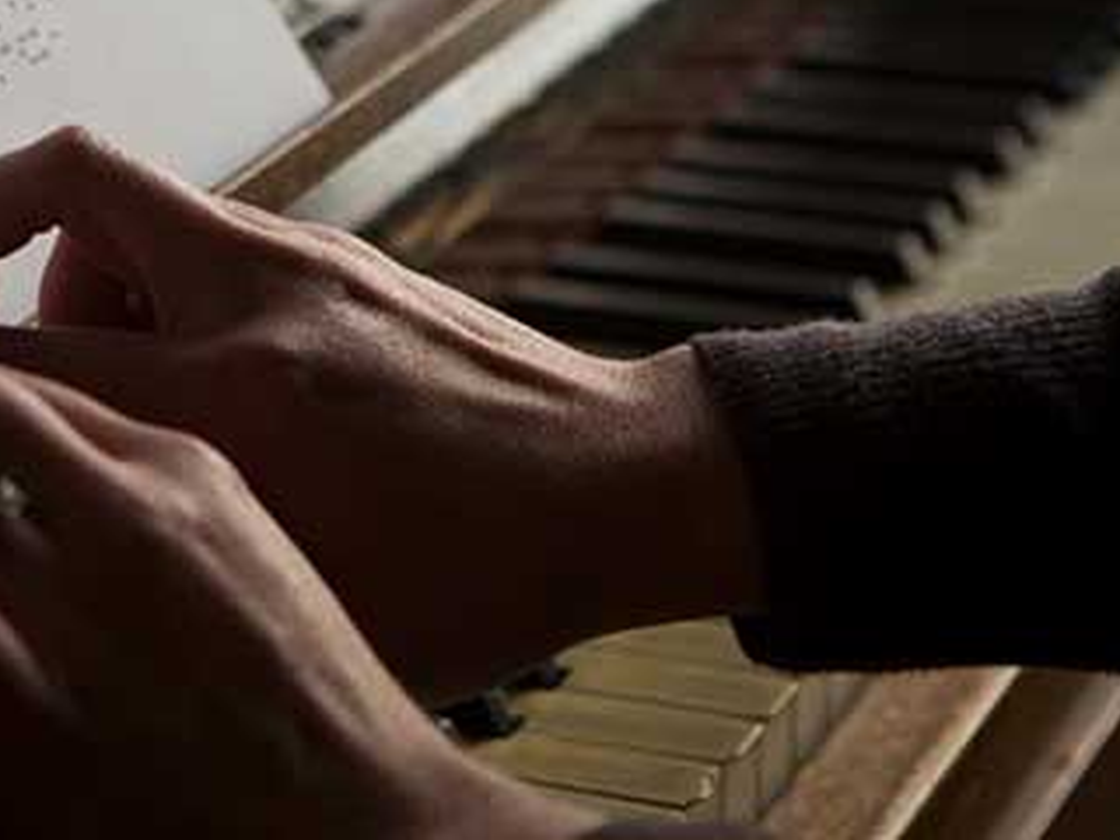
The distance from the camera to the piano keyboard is 1.53 m.
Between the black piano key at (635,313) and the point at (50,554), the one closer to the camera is the point at (50,554).
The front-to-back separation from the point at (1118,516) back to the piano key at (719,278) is 0.28 m.
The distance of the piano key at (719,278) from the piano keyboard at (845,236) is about 0.05 m.
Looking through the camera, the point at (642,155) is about 1.58 m away.
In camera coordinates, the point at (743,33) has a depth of 1.66 m.
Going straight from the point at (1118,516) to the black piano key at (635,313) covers 0.28 m.
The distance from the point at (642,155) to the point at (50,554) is 0.57 m.
